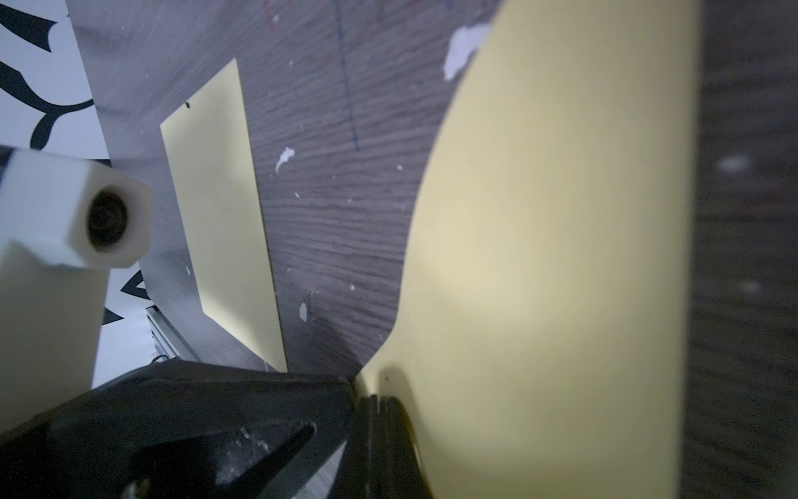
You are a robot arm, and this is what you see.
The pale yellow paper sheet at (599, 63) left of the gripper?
No.
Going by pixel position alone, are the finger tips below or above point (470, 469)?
Above.
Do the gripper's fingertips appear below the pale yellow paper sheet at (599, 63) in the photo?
Yes.
